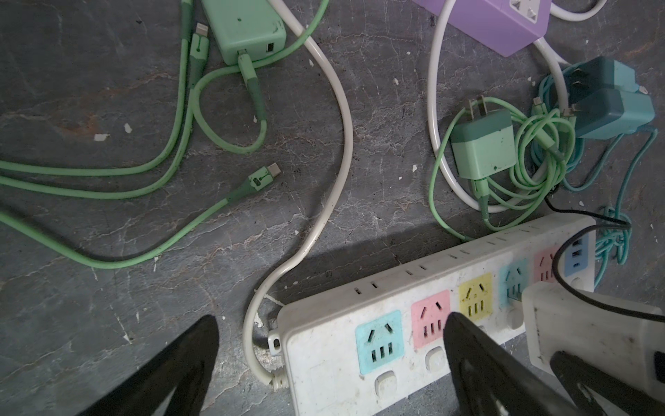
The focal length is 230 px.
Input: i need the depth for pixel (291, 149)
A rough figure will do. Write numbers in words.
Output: seventeen centimetres
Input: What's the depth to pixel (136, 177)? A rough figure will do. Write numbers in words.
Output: fourteen centimetres
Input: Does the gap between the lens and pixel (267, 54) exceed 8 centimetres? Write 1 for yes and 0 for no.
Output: 1
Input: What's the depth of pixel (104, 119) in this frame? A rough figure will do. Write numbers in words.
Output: fourteen centimetres
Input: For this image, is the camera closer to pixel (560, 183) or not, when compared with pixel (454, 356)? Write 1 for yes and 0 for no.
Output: 0
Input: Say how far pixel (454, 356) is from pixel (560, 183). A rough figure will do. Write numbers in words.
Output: twenty-eight centimetres
